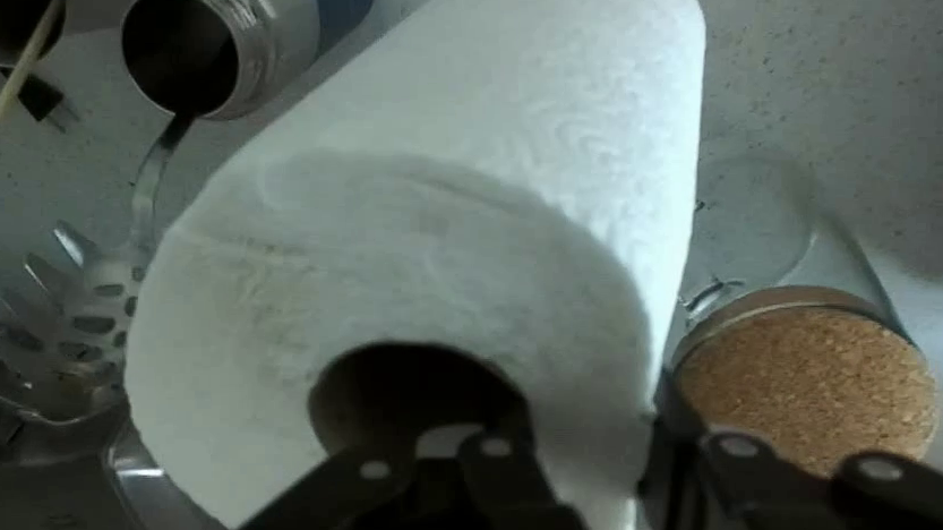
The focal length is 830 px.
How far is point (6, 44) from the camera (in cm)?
42.0
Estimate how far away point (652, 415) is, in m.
0.15
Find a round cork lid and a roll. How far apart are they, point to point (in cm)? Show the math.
Round cork lid: at (799, 374), depth ≈ 35.5 cm
Roll: at (447, 212), depth ≈ 13.4 cm
Offset across the image ≈ 16.3 cm
Depth offset = 35.5 - 13.4 = 22.1 cm
Total distance = √(offset across the image² + depth offset²) = √(16.3² + 22.1²) = 27.5 cm
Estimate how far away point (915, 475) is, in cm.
11.9
